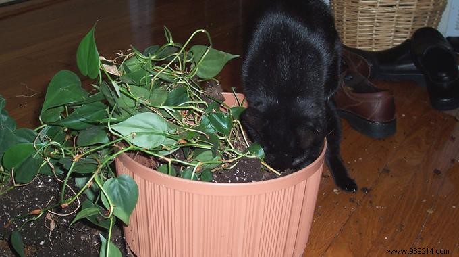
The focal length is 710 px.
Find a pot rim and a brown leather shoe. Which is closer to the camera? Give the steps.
Pot rim: pixel (222, 185), depth ≈ 91.2 cm
Brown leather shoe: pixel (364, 103), depth ≈ 159.3 cm
Depths: 91.2 < 159.3
Answer: pot rim
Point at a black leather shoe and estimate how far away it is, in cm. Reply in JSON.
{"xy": [386, 63], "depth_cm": 184.8}
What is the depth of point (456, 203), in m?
1.369
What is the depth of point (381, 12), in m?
1.836
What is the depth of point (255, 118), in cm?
112.7
